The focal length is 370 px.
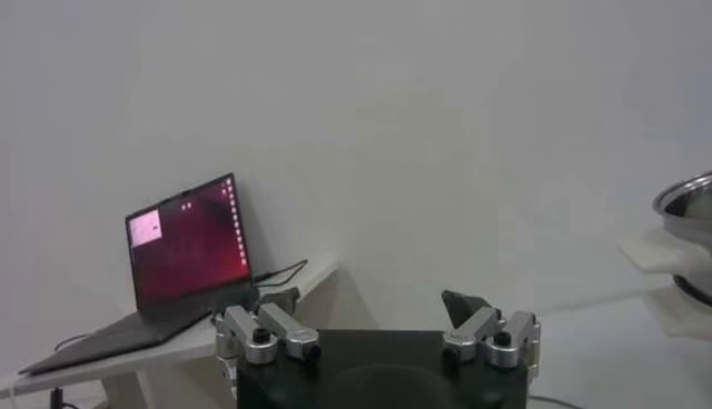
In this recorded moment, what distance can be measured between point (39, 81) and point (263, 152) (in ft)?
2.378

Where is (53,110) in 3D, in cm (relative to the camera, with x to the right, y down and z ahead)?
(-84.1, -26.4, 100.2)

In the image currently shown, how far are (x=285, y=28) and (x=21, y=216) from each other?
1.063 m

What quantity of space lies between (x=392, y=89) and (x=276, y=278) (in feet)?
1.483

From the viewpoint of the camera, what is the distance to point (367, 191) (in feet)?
2.473

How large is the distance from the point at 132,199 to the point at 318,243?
54.7 cm

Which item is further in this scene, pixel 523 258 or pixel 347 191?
pixel 347 191

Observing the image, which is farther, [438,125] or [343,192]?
[343,192]

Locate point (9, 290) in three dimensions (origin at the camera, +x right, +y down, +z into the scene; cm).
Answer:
(-118.1, 28.7, 123.0)

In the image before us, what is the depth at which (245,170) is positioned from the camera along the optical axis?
84.0 centimetres

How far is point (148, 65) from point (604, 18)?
37.12 inches

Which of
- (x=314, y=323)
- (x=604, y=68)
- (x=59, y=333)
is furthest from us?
(x=59, y=333)

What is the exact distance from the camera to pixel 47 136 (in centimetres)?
103.0

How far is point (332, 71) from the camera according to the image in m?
0.731

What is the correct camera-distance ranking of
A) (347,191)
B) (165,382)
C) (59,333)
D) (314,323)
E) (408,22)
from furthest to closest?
1. (59,333)
2. (165,382)
3. (314,323)
4. (347,191)
5. (408,22)

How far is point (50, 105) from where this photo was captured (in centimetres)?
100.2

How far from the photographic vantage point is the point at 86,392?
3.793 feet

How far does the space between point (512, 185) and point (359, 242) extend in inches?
12.67

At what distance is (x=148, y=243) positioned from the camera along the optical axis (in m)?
0.933

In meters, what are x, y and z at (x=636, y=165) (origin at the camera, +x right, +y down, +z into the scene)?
(0.457, -0.067, 0.593)

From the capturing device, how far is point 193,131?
867 millimetres

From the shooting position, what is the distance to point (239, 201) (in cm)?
86.1

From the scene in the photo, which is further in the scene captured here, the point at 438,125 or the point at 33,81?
the point at 33,81
